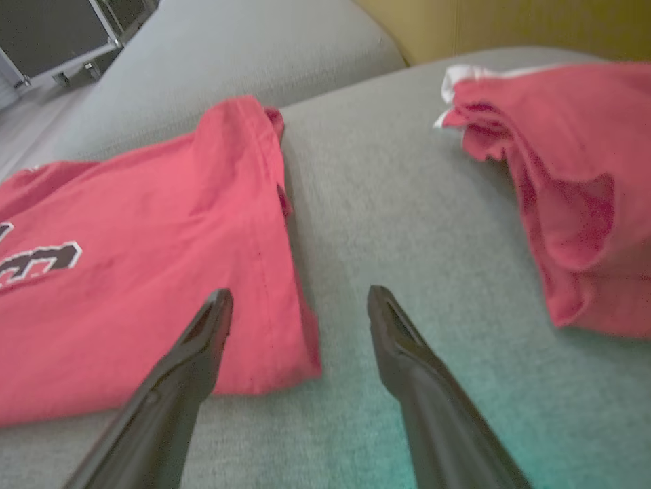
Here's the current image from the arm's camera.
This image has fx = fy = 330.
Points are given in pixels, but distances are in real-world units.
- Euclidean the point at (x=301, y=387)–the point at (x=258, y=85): 423 mm
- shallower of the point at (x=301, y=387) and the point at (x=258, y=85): The point at (x=301, y=387)
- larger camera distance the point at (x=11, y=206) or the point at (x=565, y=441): The point at (x=11, y=206)
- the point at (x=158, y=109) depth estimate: 453 mm
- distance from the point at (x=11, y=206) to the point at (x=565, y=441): 373 mm
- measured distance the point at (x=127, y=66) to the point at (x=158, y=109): 233 mm
